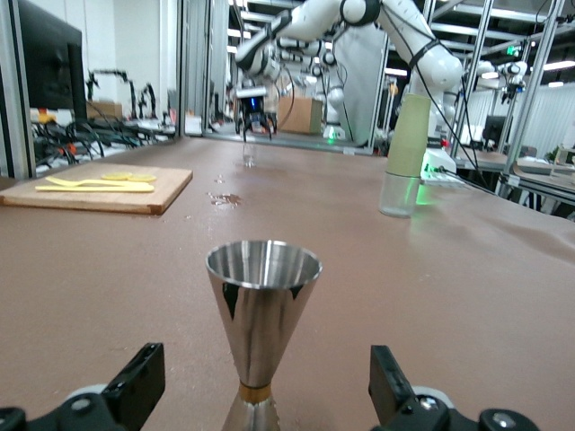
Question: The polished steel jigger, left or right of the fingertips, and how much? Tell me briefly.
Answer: 5 mm right, roughly.

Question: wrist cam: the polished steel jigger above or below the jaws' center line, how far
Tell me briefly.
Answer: Estimate: 41 mm up.

